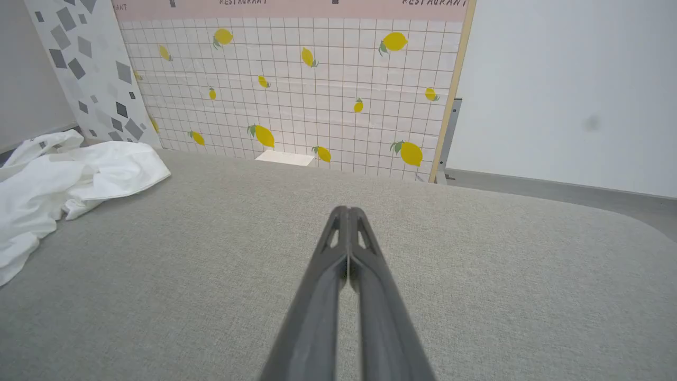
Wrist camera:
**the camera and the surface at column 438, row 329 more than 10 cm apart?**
Yes

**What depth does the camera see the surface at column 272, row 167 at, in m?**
0.502 m

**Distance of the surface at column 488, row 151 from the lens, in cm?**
105.1 cm

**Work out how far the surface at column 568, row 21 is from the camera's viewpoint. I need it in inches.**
30.8 in

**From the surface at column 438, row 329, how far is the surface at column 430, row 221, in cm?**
15.8 cm

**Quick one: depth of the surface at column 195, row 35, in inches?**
36.2 in

